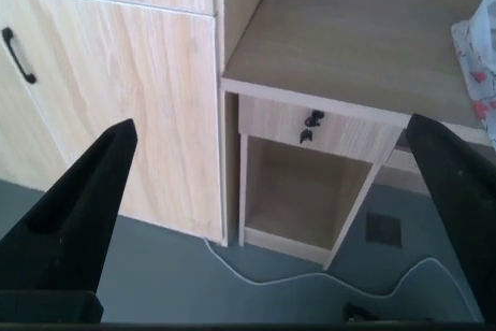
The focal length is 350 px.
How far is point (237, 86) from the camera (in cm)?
59.8
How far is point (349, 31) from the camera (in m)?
0.692
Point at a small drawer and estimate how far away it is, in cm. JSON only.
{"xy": [352, 138], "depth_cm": 63.2}
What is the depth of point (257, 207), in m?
1.078
